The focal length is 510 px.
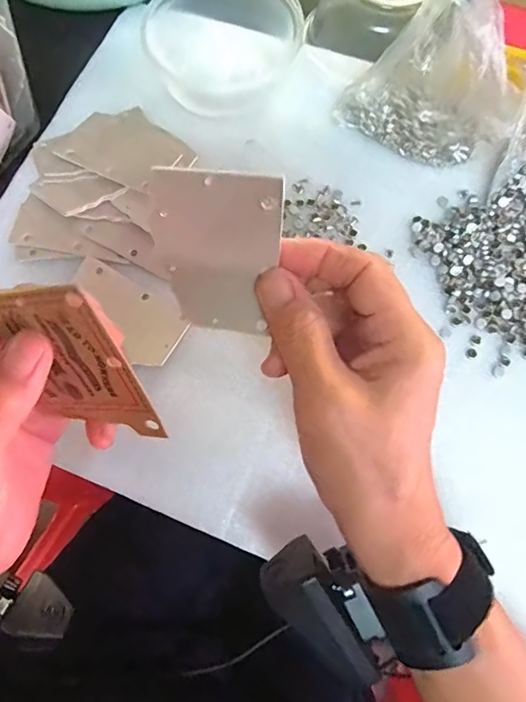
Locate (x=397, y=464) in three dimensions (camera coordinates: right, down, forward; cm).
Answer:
(5.1, 4.4, 19.9)

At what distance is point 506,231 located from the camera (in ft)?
1.163

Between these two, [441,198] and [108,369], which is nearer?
[108,369]

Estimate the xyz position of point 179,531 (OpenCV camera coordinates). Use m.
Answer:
(-0.081, 0.173, 0.477)

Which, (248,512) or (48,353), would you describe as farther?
(248,512)

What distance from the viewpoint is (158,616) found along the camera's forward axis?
400 millimetres

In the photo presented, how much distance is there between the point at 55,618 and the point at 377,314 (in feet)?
0.676

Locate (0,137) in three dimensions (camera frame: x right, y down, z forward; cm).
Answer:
(-19.2, -15.6, 35.8)

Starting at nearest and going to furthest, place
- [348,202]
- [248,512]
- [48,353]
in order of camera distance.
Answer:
1. [48,353]
2. [248,512]
3. [348,202]

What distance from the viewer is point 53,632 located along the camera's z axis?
230 mm

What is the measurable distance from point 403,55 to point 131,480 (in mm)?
328

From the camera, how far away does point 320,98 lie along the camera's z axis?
403mm

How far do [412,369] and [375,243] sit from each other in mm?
175

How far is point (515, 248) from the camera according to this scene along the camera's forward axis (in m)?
0.351

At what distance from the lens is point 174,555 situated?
17.93 inches

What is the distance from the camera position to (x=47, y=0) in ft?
1.271

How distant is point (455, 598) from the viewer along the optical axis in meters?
0.205

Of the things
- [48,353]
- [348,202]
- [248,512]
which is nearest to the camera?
[48,353]

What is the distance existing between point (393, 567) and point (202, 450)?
0.457 feet

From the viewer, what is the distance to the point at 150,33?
373mm

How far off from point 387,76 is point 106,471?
32.5 centimetres

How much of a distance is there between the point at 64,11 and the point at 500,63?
339 millimetres

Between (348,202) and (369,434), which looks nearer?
(369,434)
